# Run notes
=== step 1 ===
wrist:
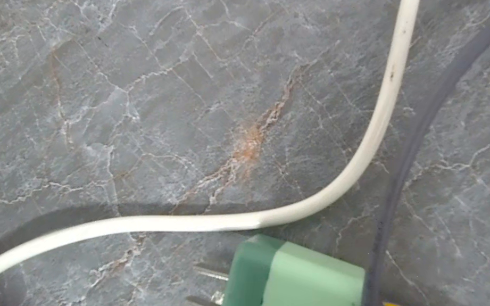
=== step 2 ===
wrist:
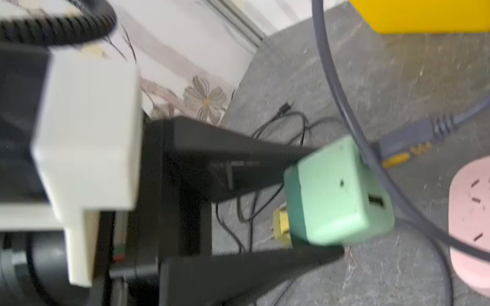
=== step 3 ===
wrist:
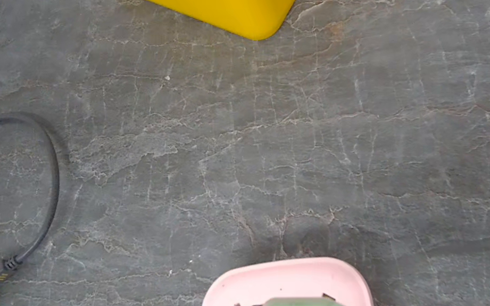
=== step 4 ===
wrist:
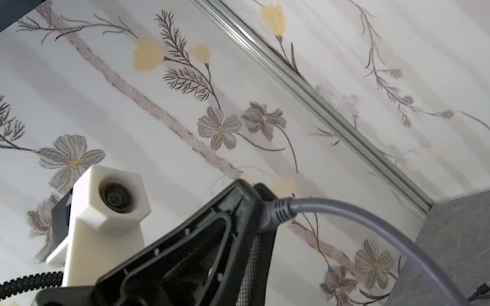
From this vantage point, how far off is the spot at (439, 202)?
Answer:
0.840 metres
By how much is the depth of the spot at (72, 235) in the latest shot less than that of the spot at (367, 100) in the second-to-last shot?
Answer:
0.043 metres
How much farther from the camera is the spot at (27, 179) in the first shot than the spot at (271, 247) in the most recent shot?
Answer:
0.034 metres
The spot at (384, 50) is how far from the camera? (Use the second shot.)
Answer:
0.477 metres
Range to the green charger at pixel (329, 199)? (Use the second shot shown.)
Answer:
0.144 metres
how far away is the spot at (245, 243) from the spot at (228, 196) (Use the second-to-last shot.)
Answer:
0.034 metres
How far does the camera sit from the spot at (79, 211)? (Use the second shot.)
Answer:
0.104 metres
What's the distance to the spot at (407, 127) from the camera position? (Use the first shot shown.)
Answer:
0.125 metres
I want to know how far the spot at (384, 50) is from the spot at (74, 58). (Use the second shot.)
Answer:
0.462 metres
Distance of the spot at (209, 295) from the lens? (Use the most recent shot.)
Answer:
0.135 metres
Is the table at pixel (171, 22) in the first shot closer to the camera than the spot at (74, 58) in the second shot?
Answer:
Nope
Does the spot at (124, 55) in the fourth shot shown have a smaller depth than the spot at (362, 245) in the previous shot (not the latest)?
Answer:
Nope
